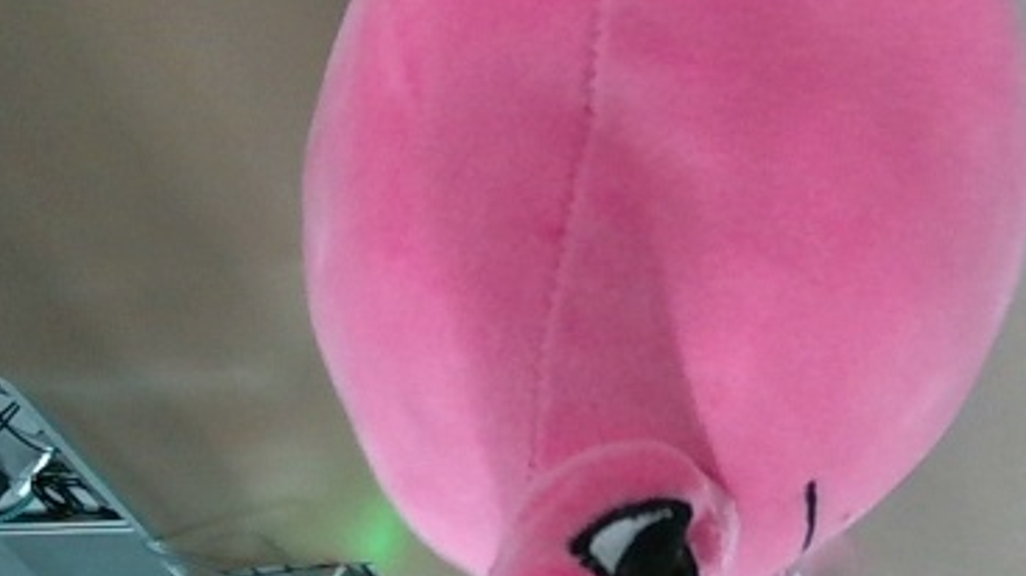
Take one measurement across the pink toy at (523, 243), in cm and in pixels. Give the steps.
Physical span ≈ 12.1 cm
Edge pixels: (318, 114), (898, 479)
Span in pixels = √((898 − 318)² + (479 − 114)²) = 685 px
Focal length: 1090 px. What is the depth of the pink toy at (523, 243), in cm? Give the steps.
Distance = focal length × physical span / span in pixels = 1090 × 12.1 / 685 = 19.3 cm
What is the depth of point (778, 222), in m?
0.177
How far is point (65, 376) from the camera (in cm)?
84.3
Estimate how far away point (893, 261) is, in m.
0.182
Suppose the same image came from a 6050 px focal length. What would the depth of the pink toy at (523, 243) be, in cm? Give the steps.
Distance = focal length × physical span / span in pixels = 6050 × 12.1 / 685 = 106.9 cm
